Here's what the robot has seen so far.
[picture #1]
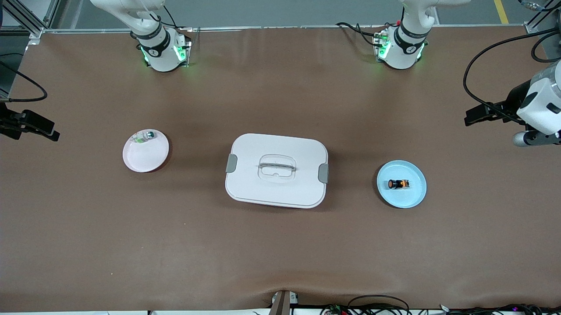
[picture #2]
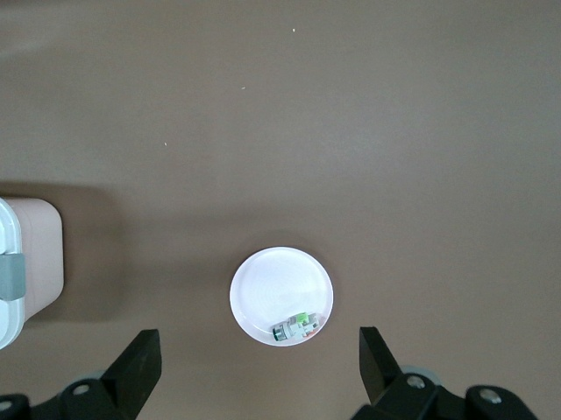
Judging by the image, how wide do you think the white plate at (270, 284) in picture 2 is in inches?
7.3in
